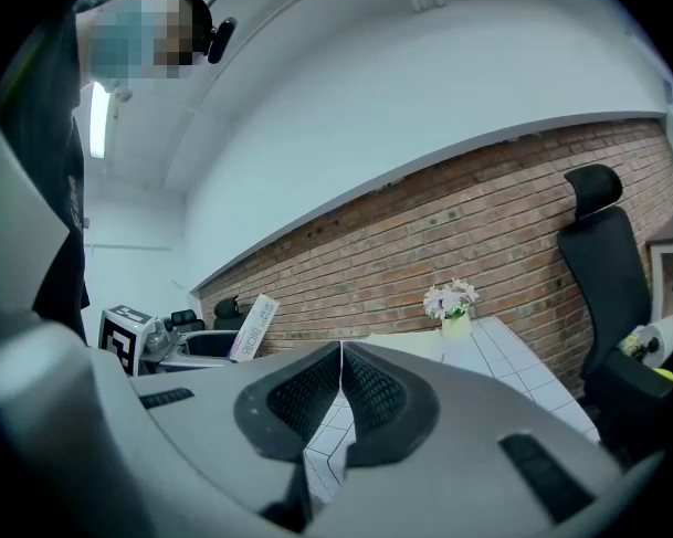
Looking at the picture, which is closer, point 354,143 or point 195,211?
point 354,143

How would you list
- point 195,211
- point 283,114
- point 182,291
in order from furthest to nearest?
point 182,291 → point 195,211 → point 283,114

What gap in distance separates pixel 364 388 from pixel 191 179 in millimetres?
3571

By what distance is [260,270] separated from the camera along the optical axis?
126.6 cm

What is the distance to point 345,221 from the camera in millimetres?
863

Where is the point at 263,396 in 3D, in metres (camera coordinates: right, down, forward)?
(-0.025, 0.043, 0.047)

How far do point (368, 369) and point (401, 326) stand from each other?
2.457 ft

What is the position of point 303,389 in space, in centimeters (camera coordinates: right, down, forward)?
(-1.5, 5.4, 6.6)

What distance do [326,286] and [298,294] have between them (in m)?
0.225

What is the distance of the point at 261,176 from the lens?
1024mm

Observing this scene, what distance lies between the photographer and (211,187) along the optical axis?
156.5 centimetres

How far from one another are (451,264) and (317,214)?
0.686 metres

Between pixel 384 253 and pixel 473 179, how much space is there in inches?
20.74

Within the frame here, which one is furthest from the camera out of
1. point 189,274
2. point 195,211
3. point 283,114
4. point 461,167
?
point 189,274

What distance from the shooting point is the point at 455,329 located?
49.0cm

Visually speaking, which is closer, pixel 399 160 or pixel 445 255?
pixel 399 160

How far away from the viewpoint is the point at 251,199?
3.569 ft

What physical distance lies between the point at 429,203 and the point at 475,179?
238 millimetres

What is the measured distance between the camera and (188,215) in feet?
7.017

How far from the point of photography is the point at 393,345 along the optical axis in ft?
1.584

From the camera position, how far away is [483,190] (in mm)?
521

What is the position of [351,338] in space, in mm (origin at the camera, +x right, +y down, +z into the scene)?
(83, 376, 864)
